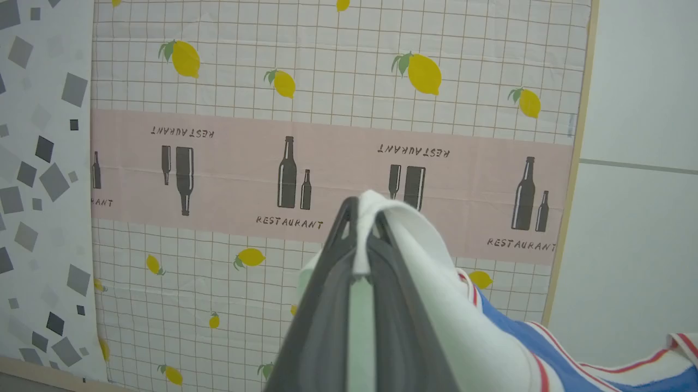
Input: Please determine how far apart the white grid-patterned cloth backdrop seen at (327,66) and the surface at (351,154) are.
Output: About 0.220 metres apart.
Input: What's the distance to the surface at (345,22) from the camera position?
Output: Estimated at 0.623 metres.
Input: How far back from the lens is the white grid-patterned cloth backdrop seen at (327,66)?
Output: Roughly 0.636 metres from the viewpoint.
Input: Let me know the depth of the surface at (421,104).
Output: Around 0.638 metres.
